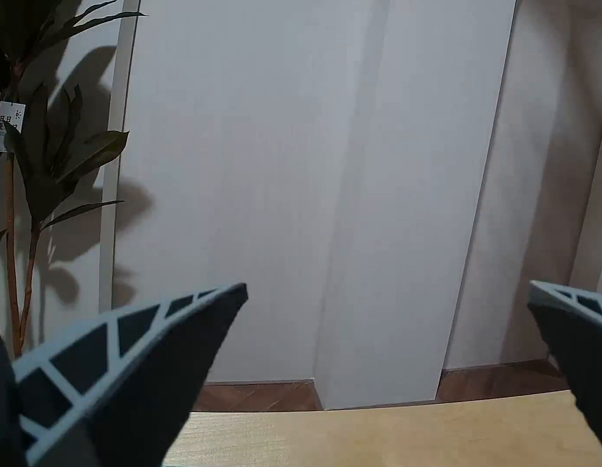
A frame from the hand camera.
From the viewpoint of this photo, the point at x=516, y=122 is 170 cm away.
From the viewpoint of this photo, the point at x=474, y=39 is 136 cm away.
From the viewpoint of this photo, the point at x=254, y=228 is 165 cm away.
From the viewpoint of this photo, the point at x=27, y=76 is 118 cm away.
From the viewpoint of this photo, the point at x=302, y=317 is 180 cm away.
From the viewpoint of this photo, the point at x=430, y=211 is 154 cm away.
